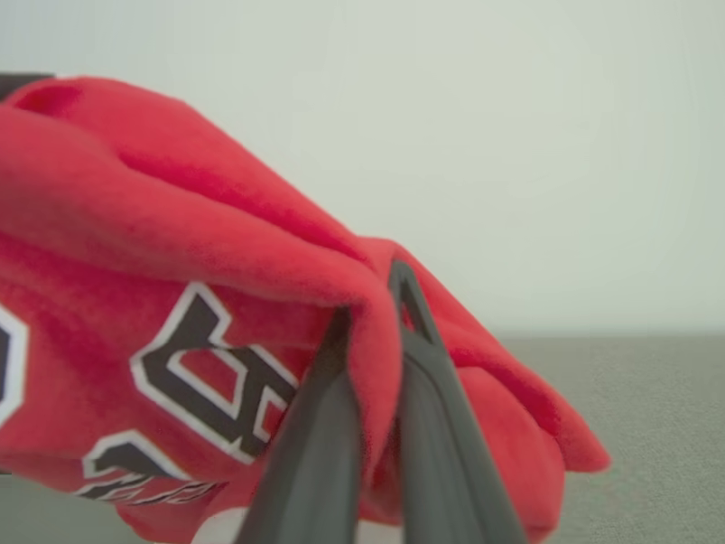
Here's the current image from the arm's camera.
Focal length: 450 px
**Question:** please estimate depth for the spot at (395, 42)
[centimeters] Just the number.
**Answer:** 40.6

**Question:** If you measured from the camera, how much farther would the spot at (633, 277) be than the spot at (269, 39) (centimeters)? Just the number.
**Answer:** 14.1

**Question:** Depth check: is the spot at (696, 173) in front of the spot at (546, 330) from the camera's point of view? Write 1 for yes and 0 for no.
**Answer:** 1

**Question:** What is the distance between the camera and the spot at (517, 111) (centimeters)? Just the number.
**Answer:** 44.0

**Question:** Can you measure the spot at (395, 42) to the spot at (546, 330) (centimeters)? Just the number.
**Answer:** 40.0

**Question:** Checking: how far is the spot at (64, 37) from my camera right now (centimeters)? Just the number.
**Answer:** 40.7

**Question:** Could you tell me how far apart the spot at (517, 111) and the spot at (64, 37) really are (centimeters)? Just the number.
**Answer:** 44.0

**Question:** Using depth, how far is the spot at (696, 173) from the spot at (633, 277) (centimeters)? Just the number.
**Answer:** 13.7

